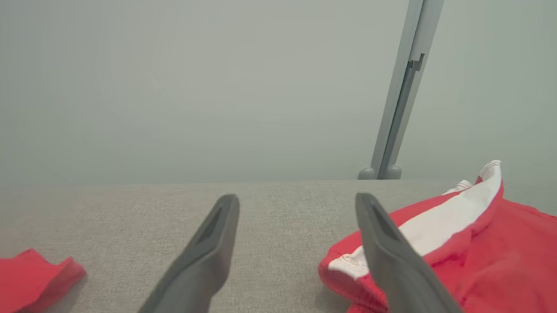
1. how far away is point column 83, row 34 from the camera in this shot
about 51 cm
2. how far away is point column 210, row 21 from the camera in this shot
about 53 cm
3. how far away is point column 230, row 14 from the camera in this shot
about 53 cm
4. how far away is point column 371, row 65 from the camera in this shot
about 60 cm
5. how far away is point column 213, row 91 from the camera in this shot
about 58 cm
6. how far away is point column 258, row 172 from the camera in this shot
about 67 cm
